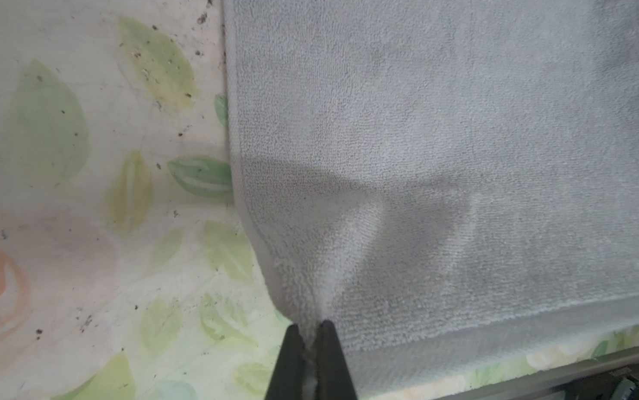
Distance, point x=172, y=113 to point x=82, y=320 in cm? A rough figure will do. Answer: roughly 10 cm
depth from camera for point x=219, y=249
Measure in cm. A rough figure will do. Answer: roughly 16 cm
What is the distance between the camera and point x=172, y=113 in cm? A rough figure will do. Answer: roughly 14 cm
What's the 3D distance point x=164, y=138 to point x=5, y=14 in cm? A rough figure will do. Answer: roughly 7 cm
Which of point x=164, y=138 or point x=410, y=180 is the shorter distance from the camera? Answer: point x=164, y=138
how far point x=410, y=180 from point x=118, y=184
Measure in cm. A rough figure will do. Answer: roughly 15 cm
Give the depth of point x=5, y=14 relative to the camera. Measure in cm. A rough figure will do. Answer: roughly 11 cm
